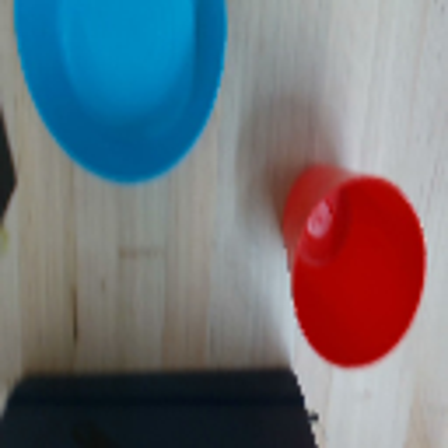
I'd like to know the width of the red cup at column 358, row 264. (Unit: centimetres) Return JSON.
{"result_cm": 7.8}
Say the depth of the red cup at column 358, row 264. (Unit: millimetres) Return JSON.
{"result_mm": 272}
